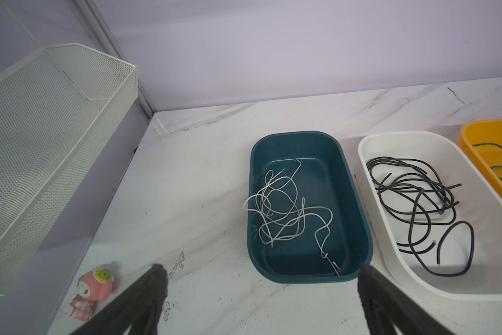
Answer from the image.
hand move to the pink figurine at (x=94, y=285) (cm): 24.3 to the left / 17.8 down / 11.7 forward
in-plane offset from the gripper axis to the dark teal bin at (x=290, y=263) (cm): 4.3 to the right / 16.7 down
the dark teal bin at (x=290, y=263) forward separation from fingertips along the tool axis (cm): 14.0
